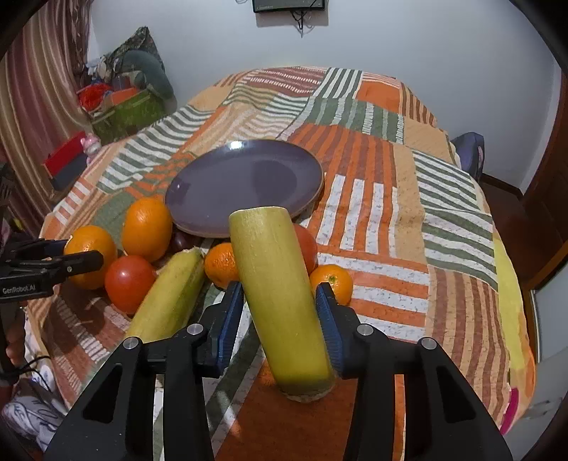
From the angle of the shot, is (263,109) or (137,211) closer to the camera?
(137,211)

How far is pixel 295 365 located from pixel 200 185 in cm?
23.7

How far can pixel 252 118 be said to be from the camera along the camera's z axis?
0.380 metres

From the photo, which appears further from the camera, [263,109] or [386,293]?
[263,109]

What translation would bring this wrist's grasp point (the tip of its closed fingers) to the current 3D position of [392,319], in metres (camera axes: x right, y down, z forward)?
(0.086, 0.028, 0.013)

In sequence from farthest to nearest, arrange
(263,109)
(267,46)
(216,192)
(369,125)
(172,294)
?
(267,46) > (263,109) > (369,125) > (216,192) > (172,294)

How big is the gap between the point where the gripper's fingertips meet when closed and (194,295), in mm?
65

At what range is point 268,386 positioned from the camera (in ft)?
0.357

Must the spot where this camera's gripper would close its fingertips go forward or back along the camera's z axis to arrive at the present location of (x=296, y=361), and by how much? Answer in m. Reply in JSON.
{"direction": "back", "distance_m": 0.037}

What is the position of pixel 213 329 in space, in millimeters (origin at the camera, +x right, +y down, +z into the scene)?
(-25, 36, 77)

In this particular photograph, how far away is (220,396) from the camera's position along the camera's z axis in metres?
0.102

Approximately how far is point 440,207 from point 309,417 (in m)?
0.263

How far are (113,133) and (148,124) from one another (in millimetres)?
273

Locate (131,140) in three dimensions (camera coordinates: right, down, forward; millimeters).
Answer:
(-296, -193, 344)

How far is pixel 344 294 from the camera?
140 millimetres

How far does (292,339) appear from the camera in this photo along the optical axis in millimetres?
95

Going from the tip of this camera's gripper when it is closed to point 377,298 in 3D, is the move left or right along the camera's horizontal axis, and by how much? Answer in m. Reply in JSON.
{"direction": "right", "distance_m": 0.076}

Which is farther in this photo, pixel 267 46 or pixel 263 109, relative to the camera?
pixel 267 46

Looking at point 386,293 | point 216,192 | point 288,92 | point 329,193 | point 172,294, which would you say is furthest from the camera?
point 288,92

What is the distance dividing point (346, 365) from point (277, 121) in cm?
41.0

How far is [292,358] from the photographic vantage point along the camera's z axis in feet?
0.304

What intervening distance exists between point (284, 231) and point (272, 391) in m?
0.096

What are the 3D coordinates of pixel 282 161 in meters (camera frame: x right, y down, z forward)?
(0.007, -0.096, 0.275)

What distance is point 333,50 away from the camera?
2.882ft

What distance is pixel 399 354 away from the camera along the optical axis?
0.208ft

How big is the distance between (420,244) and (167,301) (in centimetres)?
22.8

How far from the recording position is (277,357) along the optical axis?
9.6cm
